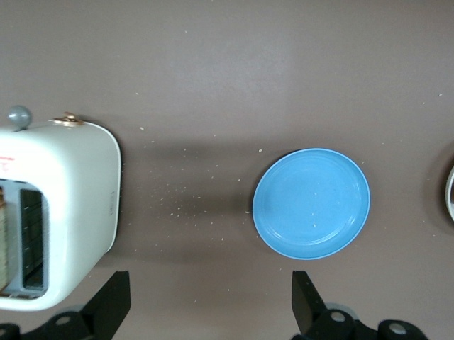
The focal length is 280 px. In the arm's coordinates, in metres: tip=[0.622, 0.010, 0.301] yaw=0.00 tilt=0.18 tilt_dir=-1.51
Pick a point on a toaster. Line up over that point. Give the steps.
Toaster: at (60, 163)
Going straight down, the gripper lands at: (221, 161)
Offset right in the picture ≈ -0.172 m
Offset up in the picture ≈ 0.038 m
Picture right, in the arm's axes = (cos(yaw), sin(yaw)) = (cos(0.00), sin(0.00)) = (1.000, 0.000)
Picture up, in the arm's axes = (-sin(yaw), cos(yaw)) = (0.000, 1.000)
Move = offset right × picture right + offset up × picture up = -0.172 × (1.000, 0.000) + 0.038 × (0.000, 1.000) = (-0.172, 0.038) m
Goal = tip + move = (0.622, 0.010) + (-0.172, 0.038) = (0.450, 0.048) m
Distance to move = √((-0.172)² + 0.038²) = 0.176 m
Lined up before moving (within 0.02 m)? 0.176 ≥ 0.02, so no
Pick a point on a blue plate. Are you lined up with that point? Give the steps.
Blue plate: at (311, 205)
Going straight down, the gripper lands at: (221, 161)
Offset right in the picture ≈ 0.157 m
Offset up in the picture ≈ -0.081 m
Picture right, in the arm's axes = (cos(yaw), sin(yaw)) = (cos(0.00), sin(0.00)) = (1.000, 0.000)
Picture up, in the arm's axes = (-sin(yaw), cos(yaw)) = (0.000, 1.000)
Move = offset right × picture right + offset up × picture up = 0.157 × (1.000, 0.000) + (-0.081) × (0.000, 1.000) = (0.157, -0.081) m
Goal = tip + move = (0.622, 0.010) + (0.157, -0.081) = (0.779, -0.071) m
Distance to move = √(0.157² + (-0.081)²) = 0.177 m
Lined up (within 0.02 m)? 0.177 ≥ 0.02, so no
